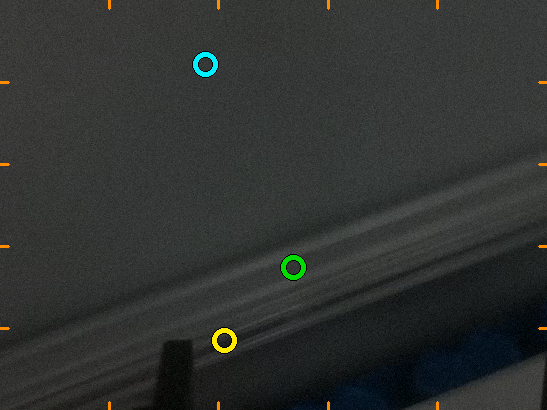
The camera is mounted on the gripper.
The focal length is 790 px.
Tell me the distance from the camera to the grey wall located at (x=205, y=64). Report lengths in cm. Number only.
53.8
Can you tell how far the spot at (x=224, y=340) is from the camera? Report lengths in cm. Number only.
63.4
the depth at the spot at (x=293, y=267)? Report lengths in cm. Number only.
65.0
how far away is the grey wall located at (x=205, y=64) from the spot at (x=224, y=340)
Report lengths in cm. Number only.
22.7
